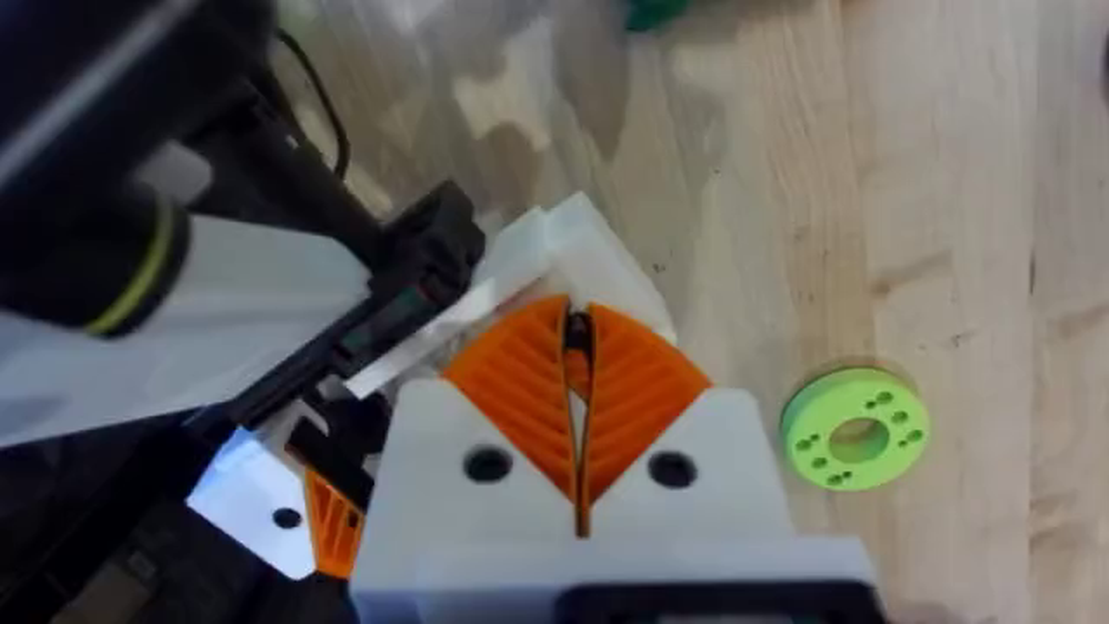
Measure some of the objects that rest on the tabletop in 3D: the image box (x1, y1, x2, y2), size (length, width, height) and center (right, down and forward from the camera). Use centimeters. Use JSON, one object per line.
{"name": "green object", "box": [781, 367, 931, 491], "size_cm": [9.0, 8.6, 2.1], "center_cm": [19.4, 7.4, 41.6]}

